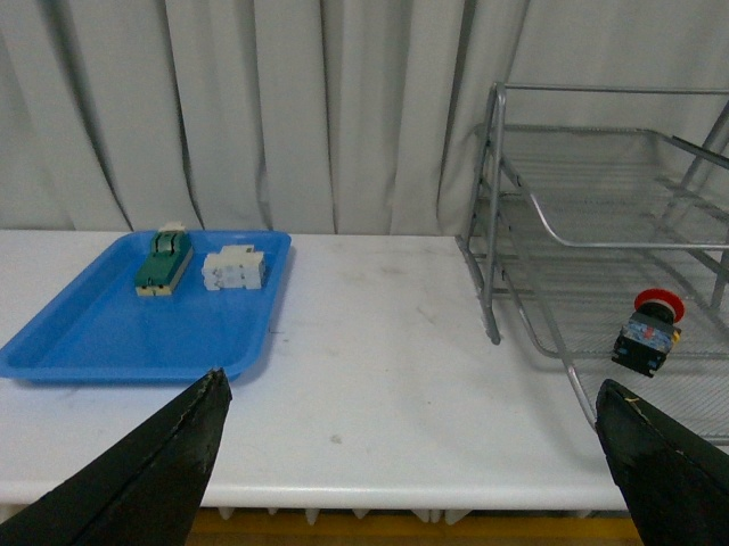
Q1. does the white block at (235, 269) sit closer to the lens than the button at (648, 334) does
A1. No

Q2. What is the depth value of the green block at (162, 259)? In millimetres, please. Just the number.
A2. 630

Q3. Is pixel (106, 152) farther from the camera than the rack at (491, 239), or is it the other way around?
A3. pixel (106, 152)

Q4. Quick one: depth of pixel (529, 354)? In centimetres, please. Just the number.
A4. 50.9

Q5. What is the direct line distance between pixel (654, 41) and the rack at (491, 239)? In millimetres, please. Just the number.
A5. 346

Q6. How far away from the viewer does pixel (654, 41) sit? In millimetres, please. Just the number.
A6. 589

